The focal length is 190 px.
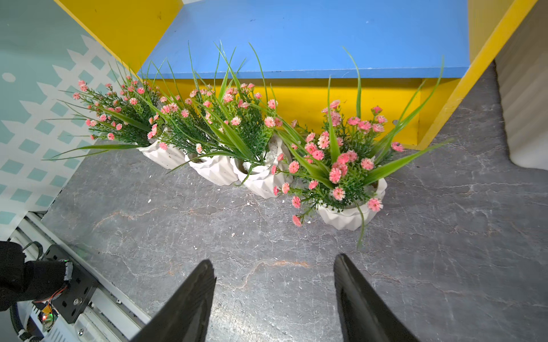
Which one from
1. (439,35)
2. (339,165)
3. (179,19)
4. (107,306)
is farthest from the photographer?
(179,19)

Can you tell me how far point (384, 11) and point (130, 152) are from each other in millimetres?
599

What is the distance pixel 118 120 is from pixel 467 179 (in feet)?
1.726

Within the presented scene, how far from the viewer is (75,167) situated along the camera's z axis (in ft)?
2.023

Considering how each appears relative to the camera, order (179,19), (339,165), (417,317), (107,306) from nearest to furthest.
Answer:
(339,165), (417,317), (107,306), (179,19)

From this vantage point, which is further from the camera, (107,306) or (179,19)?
(179,19)

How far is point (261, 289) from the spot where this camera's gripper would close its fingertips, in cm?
22.2

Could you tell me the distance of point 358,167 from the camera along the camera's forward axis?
0.544ft

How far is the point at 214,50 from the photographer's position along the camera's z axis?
1.047ft

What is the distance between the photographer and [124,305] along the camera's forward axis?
13.67 inches

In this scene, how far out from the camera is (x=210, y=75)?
30.2 cm

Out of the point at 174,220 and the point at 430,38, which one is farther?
the point at 174,220

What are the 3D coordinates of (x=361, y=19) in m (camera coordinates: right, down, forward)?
(0.116, -0.172, 0.242)

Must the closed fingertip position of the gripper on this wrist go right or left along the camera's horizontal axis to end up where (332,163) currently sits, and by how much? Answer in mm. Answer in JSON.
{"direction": "right", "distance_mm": 55}

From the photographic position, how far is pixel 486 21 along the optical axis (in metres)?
0.158

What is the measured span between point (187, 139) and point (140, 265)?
0.857 ft

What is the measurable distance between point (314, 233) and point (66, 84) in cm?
80.5

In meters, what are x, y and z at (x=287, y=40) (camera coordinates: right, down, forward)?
(0.026, -0.165, 0.271)

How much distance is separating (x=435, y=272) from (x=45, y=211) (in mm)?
939

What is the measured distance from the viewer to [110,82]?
0.668m

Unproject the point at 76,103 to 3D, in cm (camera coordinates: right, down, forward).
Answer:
(-60.5, -18.1, 60.0)

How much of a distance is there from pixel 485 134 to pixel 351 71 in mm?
230

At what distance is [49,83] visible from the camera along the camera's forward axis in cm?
54.5

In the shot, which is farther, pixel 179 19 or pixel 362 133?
pixel 179 19

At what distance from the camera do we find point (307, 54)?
246 millimetres

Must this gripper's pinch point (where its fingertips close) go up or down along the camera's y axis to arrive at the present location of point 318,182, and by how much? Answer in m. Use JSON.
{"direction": "up", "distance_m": 0.037}

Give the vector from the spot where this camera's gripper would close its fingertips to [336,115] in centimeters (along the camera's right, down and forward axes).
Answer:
(5.7, -9.1, 7.2)
